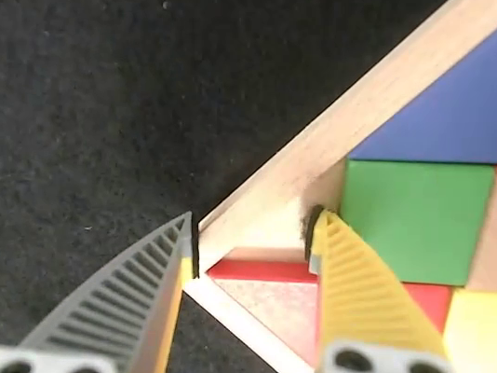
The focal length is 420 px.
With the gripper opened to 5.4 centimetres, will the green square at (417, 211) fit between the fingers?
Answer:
yep
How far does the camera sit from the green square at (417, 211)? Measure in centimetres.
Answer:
11.5
